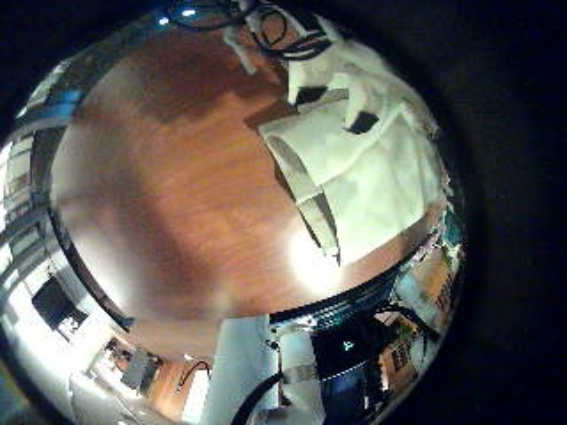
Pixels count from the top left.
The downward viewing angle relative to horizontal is 69 deg.
